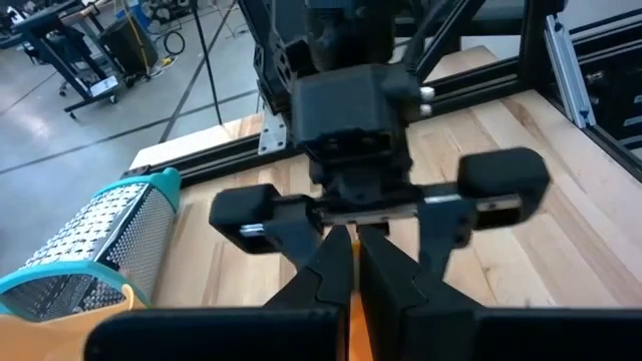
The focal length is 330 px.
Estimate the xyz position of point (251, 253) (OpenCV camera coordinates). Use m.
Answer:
(-0.051, 0.049, 0.228)

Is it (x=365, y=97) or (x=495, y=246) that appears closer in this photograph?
(x=365, y=97)

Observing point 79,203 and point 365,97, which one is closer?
point 365,97

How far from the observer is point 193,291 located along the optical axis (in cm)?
41.0

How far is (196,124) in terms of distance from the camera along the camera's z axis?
261.2 cm

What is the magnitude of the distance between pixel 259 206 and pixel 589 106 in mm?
452

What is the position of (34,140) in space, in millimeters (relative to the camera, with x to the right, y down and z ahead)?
(-3019, -445, 3356)

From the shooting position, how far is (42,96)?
14.447 ft

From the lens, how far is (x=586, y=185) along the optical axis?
1.157 feet

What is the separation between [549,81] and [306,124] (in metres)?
0.481

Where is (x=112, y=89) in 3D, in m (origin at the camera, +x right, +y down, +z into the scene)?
(-2.223, -0.988, 3.393)

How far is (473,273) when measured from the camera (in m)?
0.323

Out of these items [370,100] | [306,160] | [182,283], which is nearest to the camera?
[370,100]

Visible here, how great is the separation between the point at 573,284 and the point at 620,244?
64 mm

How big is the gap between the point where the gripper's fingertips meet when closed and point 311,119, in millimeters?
64

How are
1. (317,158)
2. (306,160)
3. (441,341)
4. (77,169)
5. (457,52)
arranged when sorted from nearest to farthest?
(441,341), (317,158), (306,160), (457,52), (77,169)

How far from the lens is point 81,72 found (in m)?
3.566

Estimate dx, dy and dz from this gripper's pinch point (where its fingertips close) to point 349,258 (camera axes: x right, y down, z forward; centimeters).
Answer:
(-0.4, 0.0, -2.9)

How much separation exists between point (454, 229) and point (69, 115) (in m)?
4.577

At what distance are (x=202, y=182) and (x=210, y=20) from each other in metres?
4.684

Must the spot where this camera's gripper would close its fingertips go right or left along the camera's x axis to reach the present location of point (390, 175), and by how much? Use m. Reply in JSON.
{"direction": "right", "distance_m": 0.028}

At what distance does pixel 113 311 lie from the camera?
367 millimetres

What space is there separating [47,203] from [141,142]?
2.558ft

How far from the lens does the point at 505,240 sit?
33.7 centimetres

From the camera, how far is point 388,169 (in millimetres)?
183

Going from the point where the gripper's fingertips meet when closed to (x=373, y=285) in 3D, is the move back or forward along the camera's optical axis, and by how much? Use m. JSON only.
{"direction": "back", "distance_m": 0.029}

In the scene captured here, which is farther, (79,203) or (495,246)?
(79,203)
